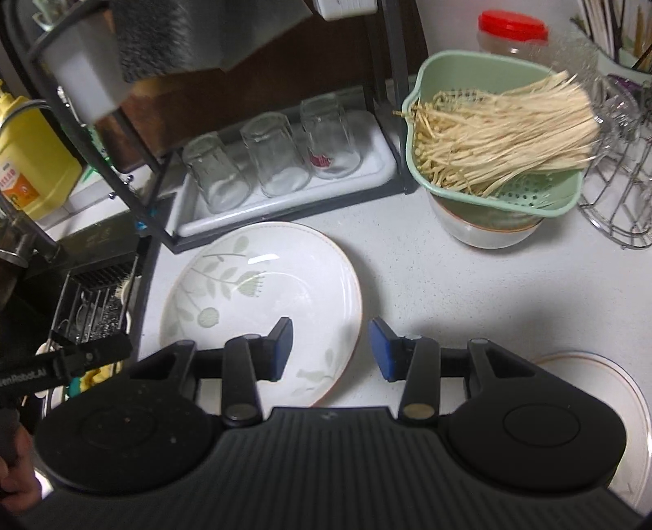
distance camera the spot at pixel <211, 29>
Give it in mm. -> About 169 mm from the camera.
distance camera the white bowl at <485, 232>
Give it in mm. -> About 205 mm from the camera.
distance camera the spot at pixel <295, 162>
Give it in mm. -> About 341 mm from the camera.
distance camera the floral plate at <261, 285>
Give it in mm. -> About 286 mm from the camera.
distance camera the spot at pixel <505, 119>
Give it in mm. -> About 176 mm from the camera.
